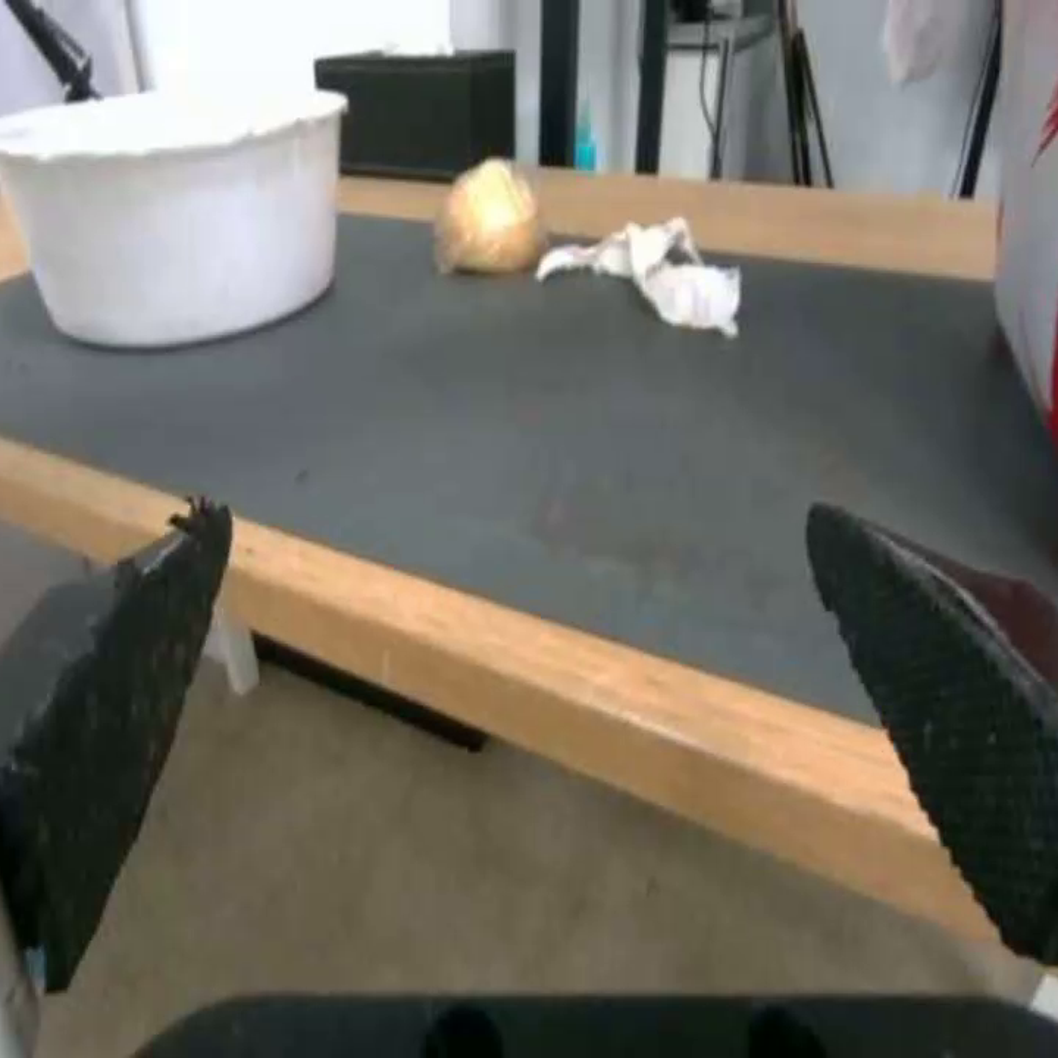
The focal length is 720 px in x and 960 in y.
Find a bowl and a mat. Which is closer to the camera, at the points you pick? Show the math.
Bowl: at (171, 207), depth ≈ 39.0 cm
Mat: at (531, 440), depth ≈ 33.9 cm
Compare the depths: 33.9 < 39.0
Closer to the camera: mat
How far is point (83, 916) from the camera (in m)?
0.08
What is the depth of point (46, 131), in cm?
48.8
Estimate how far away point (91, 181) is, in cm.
37.8
